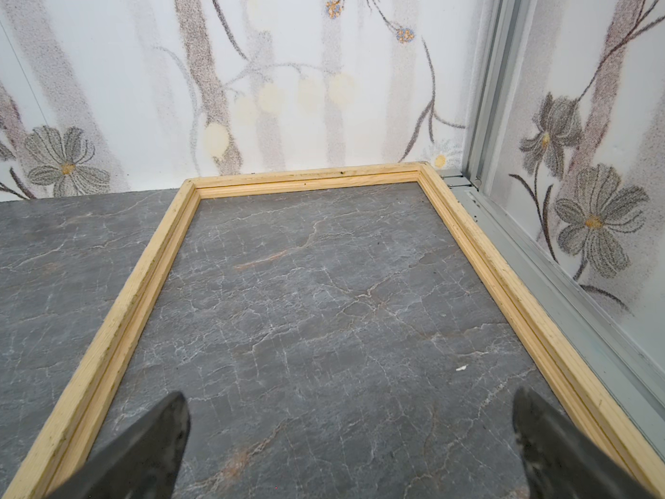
point (58, 145) distance from lens ... 450 millimetres
closer to viewer point (195, 439) vs point (556, 208) ... Point (195, 439)
depth to point (617, 79) ... 275 millimetres
measured depth of point (196, 388) ... 237 millimetres
camera range to point (81, 77) ... 411 millimetres
